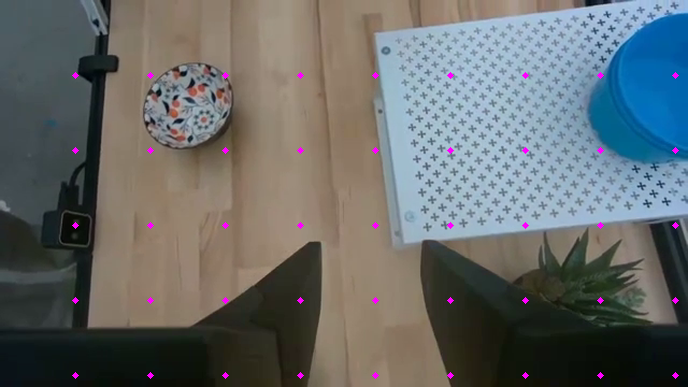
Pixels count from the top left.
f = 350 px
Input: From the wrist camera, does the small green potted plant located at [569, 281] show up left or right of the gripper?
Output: Right.
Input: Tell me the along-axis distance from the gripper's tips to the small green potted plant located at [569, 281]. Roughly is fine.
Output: 191 mm.
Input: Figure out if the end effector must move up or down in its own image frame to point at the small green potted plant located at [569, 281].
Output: Down.
